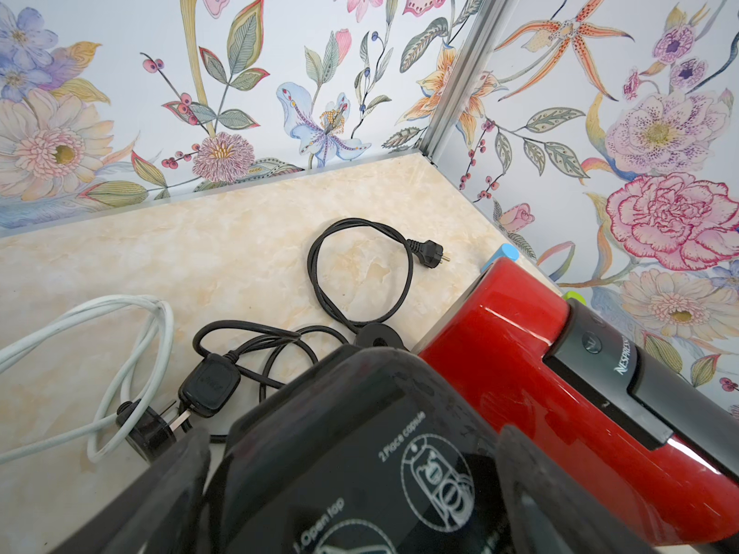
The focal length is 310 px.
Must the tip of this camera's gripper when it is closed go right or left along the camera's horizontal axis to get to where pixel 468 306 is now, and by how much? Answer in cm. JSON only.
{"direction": "right", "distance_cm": 7.1}

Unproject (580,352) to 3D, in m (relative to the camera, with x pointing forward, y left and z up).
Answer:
(0.195, -0.127, -0.042)

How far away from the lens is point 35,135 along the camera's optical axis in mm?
298

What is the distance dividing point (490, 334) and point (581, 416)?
0.209 ft

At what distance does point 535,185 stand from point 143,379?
2.188 ft

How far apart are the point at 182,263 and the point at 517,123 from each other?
0.61 m

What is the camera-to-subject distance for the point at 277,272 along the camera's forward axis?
399 mm

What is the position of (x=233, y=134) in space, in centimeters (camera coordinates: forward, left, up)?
(43.1, 19.5, 19.2)

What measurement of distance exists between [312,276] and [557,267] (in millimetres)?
492

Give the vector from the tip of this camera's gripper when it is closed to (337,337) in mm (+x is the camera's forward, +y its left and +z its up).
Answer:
(270, 34, -18)

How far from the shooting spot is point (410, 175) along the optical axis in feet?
2.05

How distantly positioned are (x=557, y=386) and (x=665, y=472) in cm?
6.3

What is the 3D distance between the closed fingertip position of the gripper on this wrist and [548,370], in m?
0.15

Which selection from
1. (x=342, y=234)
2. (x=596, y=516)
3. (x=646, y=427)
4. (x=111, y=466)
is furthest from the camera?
(x=342, y=234)

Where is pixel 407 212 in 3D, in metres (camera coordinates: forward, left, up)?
(0.553, -0.065, 0.108)

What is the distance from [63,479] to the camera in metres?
0.23

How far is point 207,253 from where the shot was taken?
383 mm

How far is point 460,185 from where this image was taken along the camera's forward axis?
725 mm

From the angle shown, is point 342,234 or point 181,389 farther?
point 342,234

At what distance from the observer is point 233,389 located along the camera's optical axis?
10.87 inches

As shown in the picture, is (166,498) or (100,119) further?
(100,119)

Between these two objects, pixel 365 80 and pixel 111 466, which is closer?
pixel 111 466

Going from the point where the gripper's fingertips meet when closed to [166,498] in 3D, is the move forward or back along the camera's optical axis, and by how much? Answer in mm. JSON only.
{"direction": "back", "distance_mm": 27}

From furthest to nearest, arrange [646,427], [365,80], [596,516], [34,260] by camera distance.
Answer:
1. [365,80]
2. [34,260]
3. [646,427]
4. [596,516]

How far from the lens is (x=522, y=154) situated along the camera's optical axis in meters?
0.60

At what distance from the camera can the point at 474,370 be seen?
223mm

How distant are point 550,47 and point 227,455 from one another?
677 mm
